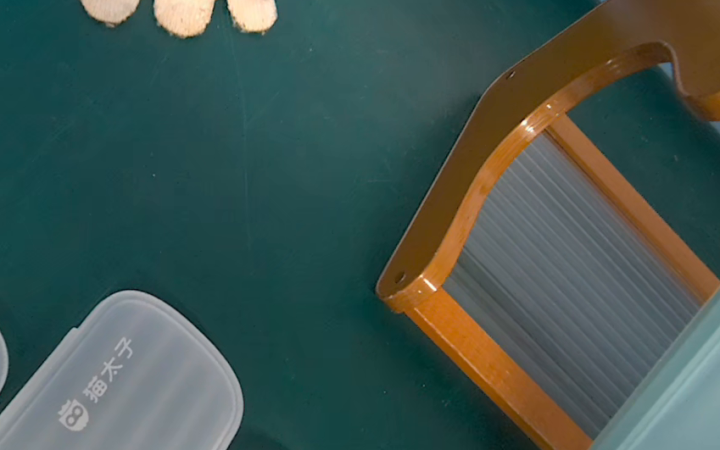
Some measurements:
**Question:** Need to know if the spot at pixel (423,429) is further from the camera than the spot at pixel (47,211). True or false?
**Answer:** True.

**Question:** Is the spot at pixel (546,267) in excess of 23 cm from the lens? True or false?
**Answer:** True.

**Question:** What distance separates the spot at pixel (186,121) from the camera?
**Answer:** 26.2 cm.

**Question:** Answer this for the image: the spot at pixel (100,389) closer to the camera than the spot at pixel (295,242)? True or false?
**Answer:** True.

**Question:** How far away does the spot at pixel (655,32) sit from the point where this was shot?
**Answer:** 27.0 cm.

